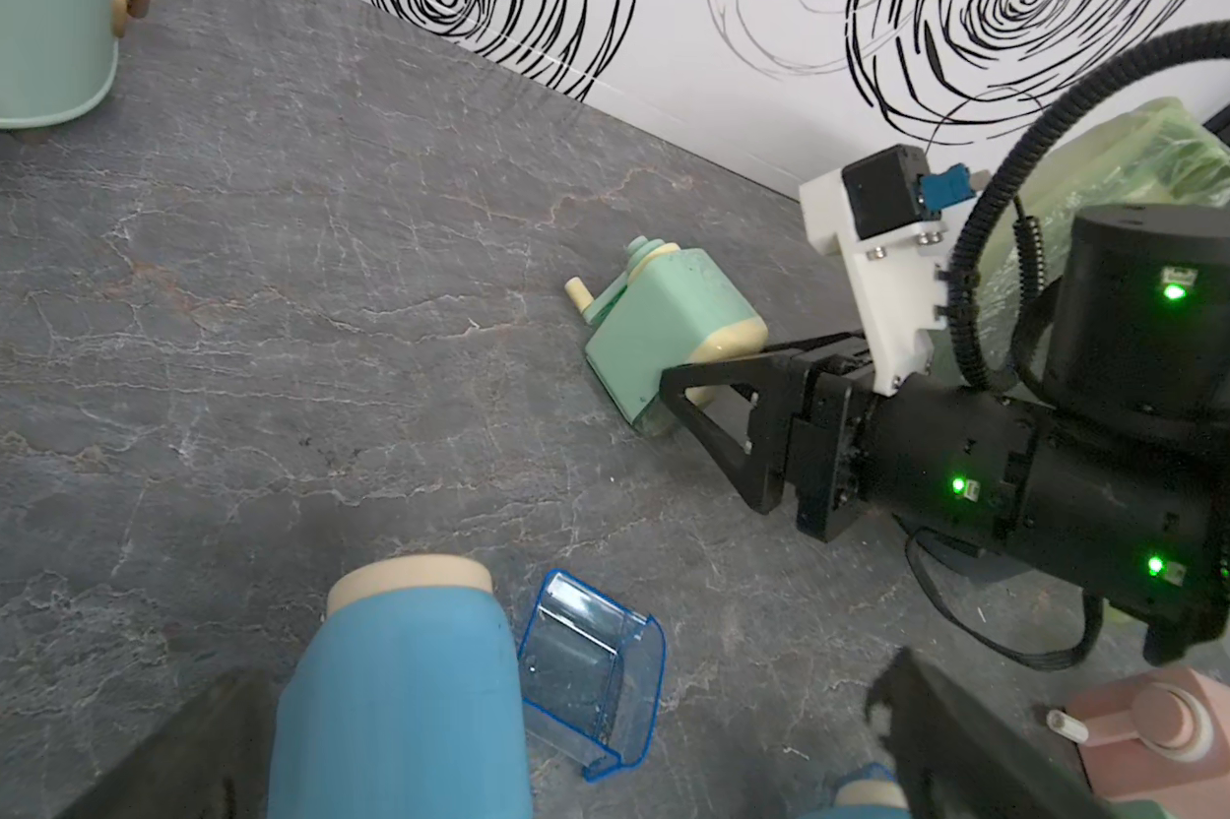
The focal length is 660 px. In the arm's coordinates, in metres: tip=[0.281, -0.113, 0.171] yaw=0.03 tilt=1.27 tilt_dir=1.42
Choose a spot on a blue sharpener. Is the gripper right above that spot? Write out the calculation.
Blue sharpener: at (397, 705)
Spot straight below the gripper: (382, 800)
Error right in the picture ~ 0.001 m
Error up in the picture ~ 0.018 m
Picture right, in the arm's axes = (cos(yaw), sin(yaw)) = (cos(0.03), sin(0.03)) = (1.000, 0.030)
Picture up, in the arm's axes = (-sin(yaw), cos(yaw)) = (-0.030, 1.000)
Move = error right * picture right + error up * picture up = 0.001 * (1.000, 0.030) + 0.018 * (-0.030, 1.000) = (0.000, 0.018) m
Target = tip + move = (0.281, -0.113) + (0.000, 0.018) = (0.281, -0.095) m
Distance to move = sqrt(0.000**2 + 0.018**2) = 0.018 m
Lined up (within 0.02 m)? 0.018 < 0.02, so yes
